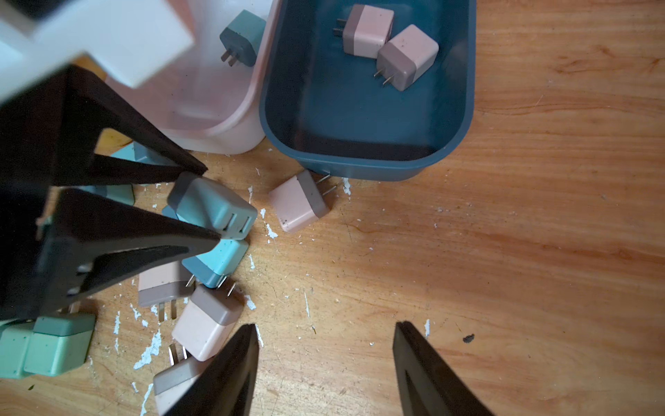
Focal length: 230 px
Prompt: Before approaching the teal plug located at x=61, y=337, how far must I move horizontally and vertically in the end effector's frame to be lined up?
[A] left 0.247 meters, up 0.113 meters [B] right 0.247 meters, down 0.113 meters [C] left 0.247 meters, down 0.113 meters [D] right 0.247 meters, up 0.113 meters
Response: [C]

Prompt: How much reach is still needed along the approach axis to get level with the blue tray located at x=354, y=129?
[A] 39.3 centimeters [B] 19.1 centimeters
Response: [B]

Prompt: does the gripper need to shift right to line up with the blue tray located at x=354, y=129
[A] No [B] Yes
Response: [B]

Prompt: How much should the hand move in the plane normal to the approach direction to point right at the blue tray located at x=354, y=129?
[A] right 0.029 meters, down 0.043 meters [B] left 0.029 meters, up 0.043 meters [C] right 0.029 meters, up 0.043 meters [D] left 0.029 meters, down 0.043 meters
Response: [C]

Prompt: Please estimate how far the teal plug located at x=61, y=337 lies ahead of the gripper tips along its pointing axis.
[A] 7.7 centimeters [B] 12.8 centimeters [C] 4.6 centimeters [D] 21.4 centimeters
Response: [A]

